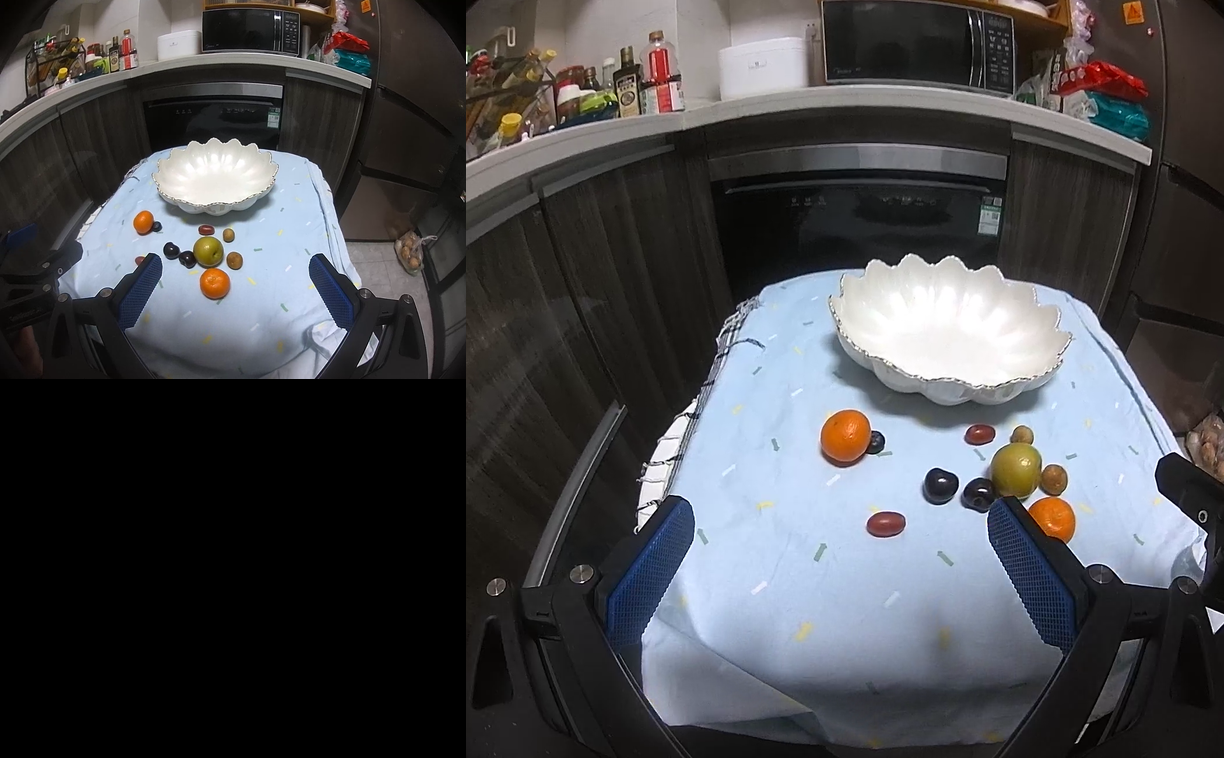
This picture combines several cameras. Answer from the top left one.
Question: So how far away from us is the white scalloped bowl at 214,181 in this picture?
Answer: I'd say 17.6in.

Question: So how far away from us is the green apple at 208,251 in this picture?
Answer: I'd say 10.1in.

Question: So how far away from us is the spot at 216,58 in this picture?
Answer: I'd say 18.1in.

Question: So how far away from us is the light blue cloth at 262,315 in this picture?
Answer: I'd say 8.4in.

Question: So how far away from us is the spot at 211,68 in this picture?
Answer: I'd say 20.2in.

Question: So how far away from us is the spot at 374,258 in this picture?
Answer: I'd say 29.9in.

